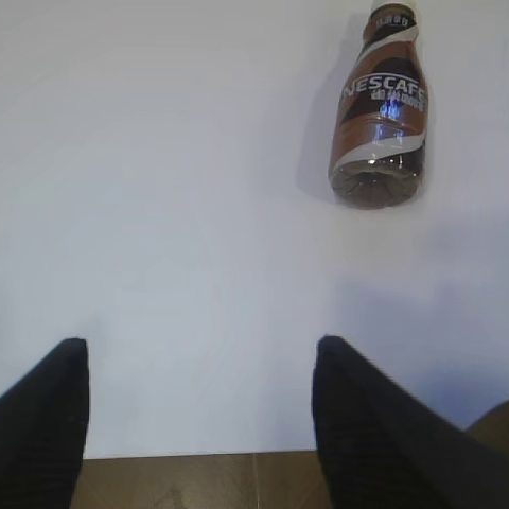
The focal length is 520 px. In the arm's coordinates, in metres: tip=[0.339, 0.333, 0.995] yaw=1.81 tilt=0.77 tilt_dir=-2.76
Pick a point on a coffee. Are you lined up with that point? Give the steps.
Coffee: pixel (382, 106)
Where the gripper would land if it went straight down: (245, 425)
Error right in the picture ≈ 0.094 m
Error up in the picture ≈ 0.186 m
Picture right, in the arm's axes = (cos(yaw), sin(yaw)) = (cos(1.81), sin(1.81)) = (-0.237, 0.972)
Picture up, in the arm's axes = (-sin(yaw), cos(yaw)) = (-0.972, -0.237)
Move = error right * picture right + error up * picture up = 0.094 * (-0.237, 0.972) + 0.186 * (-0.972, -0.237) = (-0.203, 0.047) m
Target = tip + move = (0.339, 0.333) + (-0.203, 0.047) = (0.136, 0.380) m
Distance to move = sqrt((-0.203)^2 + 0.047^2) = 0.208 m
Lined up (within 0.02 m)? 0.208 >= 0.02, so no
